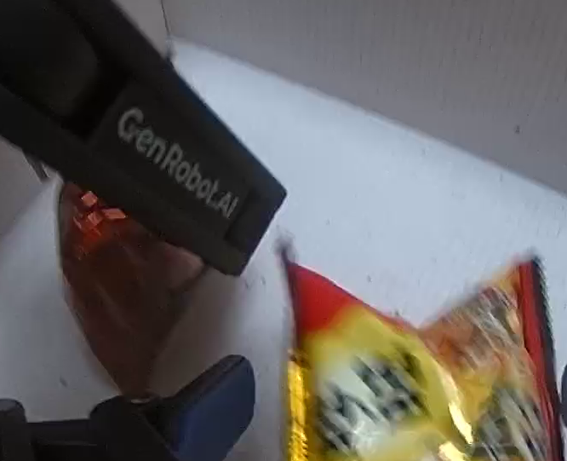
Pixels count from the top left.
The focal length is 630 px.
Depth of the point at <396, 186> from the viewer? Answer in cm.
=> About 26.3 centimeters.
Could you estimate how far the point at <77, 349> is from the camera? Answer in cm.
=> About 23.9 centimeters.
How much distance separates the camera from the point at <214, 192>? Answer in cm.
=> About 9.8 centimeters.
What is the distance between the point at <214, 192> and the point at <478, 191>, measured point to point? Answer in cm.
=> About 18.4 centimeters.
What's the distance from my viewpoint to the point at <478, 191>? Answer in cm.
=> About 25.7 centimeters.
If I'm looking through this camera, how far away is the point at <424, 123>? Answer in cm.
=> About 26.7 centimeters.
